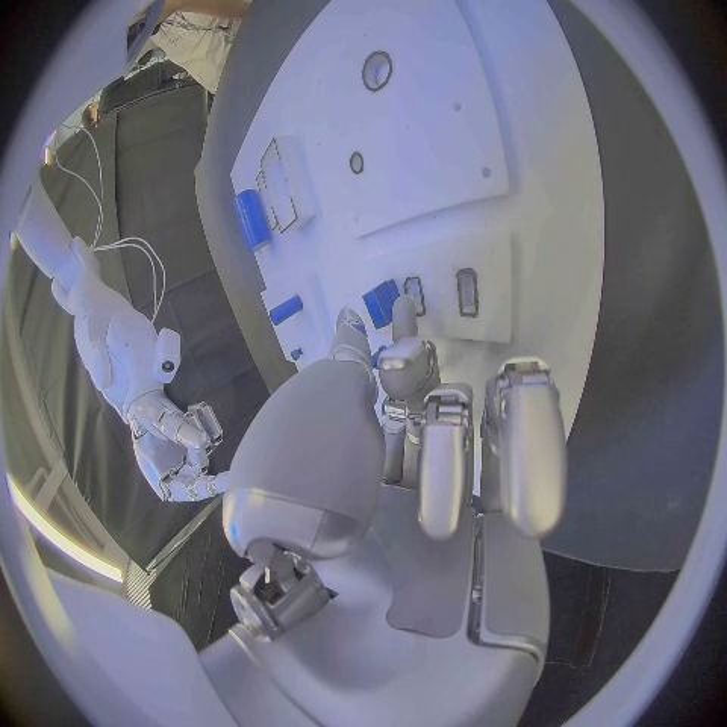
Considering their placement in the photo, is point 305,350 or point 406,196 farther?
point 305,350

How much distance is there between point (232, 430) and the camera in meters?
1.07

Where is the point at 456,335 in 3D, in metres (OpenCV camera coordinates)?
(0.059, -0.016, 0.129)

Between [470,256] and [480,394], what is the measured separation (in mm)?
85

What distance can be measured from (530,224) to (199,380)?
1.22 meters

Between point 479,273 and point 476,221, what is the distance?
0.02 meters

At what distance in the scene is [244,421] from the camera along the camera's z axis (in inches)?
44.00

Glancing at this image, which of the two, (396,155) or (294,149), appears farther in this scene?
(294,149)

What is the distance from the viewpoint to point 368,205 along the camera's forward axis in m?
0.12

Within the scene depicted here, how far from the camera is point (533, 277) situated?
0.09 metres

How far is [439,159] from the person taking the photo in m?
0.08

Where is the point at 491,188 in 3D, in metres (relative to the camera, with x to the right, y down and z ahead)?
(0.060, -0.069, 0.076)

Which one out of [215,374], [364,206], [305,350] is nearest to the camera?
[364,206]

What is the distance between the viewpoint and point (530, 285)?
0.09 m

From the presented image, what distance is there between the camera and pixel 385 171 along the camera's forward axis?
106 mm

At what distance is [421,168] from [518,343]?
100 millimetres

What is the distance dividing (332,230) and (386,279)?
0.06m

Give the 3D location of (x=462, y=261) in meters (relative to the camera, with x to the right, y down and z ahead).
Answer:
(0.054, -0.048, 0.104)

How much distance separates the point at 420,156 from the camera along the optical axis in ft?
0.29

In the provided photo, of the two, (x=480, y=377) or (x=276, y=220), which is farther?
(x=276, y=220)

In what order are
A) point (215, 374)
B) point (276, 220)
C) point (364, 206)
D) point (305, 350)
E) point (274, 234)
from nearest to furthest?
point (364, 206)
point (276, 220)
point (274, 234)
point (305, 350)
point (215, 374)

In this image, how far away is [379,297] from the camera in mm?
134

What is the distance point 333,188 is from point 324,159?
22 mm
